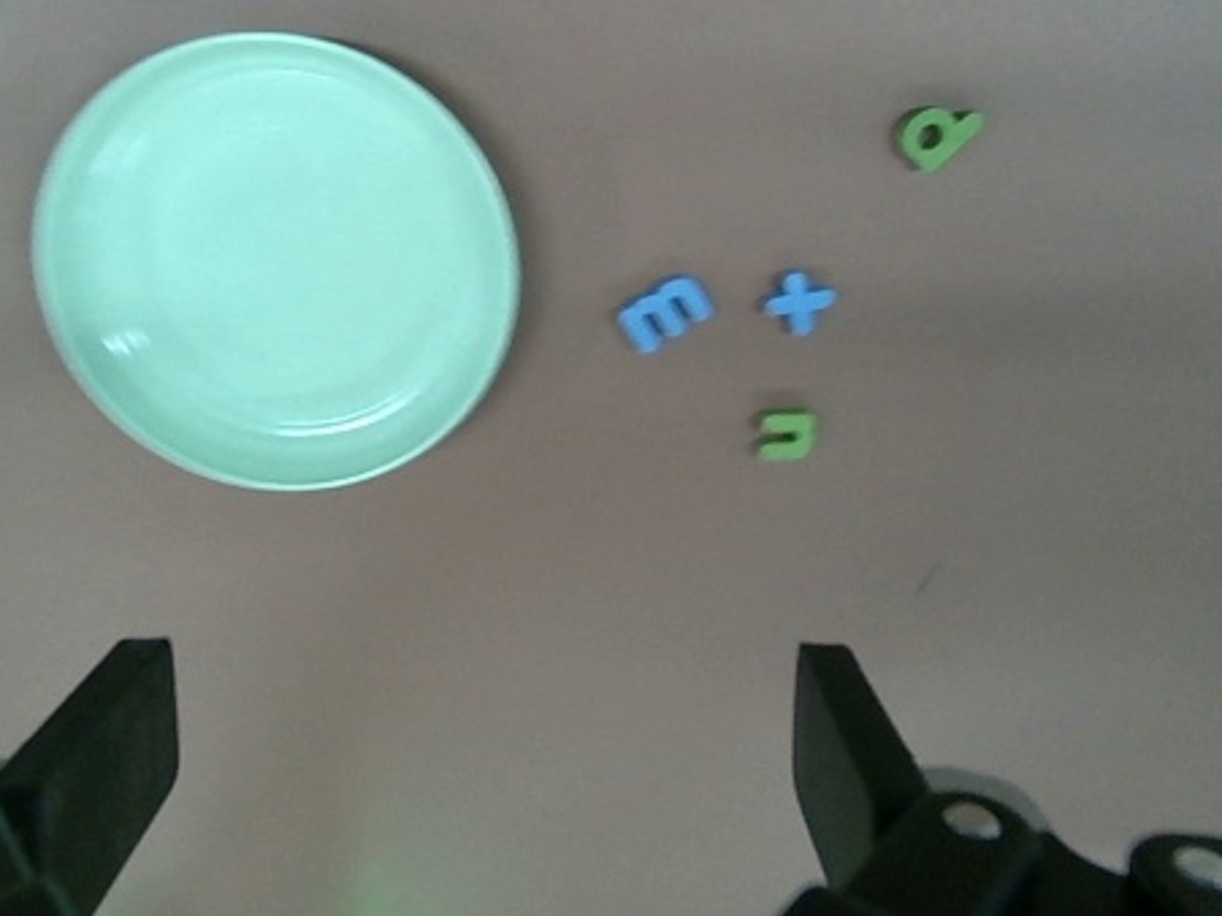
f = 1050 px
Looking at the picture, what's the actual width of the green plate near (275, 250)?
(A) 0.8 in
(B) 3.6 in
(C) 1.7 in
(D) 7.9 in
(D) 7.9 in
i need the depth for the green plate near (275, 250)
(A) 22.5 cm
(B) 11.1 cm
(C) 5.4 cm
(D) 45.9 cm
(D) 45.9 cm
